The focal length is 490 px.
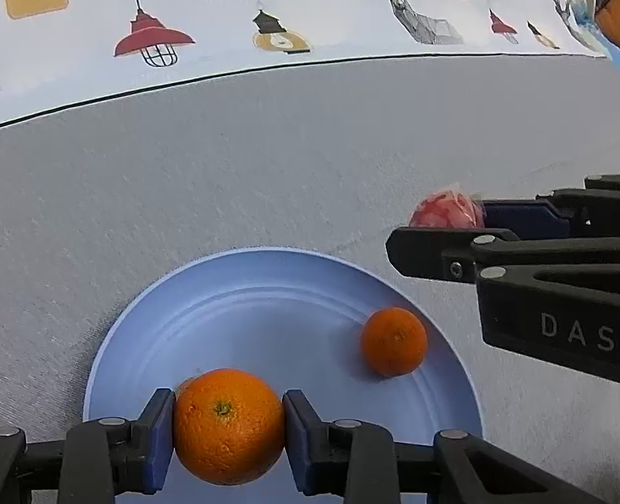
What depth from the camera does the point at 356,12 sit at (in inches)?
22.30

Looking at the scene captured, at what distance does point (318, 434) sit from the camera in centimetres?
10.9

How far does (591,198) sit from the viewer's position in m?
0.168

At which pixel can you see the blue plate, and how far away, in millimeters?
(181,317), 247 millimeters

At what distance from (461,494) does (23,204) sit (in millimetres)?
302

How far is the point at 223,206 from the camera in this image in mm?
322

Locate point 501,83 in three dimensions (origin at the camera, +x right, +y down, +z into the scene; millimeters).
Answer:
(266, -229, 602)

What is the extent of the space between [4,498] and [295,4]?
0.566 meters

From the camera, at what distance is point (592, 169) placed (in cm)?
52.6

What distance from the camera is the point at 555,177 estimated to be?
0.480 meters

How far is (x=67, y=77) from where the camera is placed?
368 mm

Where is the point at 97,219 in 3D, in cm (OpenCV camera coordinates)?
(-13.3, -2.2, 28.6)

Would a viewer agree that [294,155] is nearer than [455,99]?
Yes

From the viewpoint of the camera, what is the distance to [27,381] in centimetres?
21.0

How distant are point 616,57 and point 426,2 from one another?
28.83 inches

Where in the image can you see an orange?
[227, 425]

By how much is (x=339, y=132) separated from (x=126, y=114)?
0.585ft

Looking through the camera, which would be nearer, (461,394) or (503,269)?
(503,269)
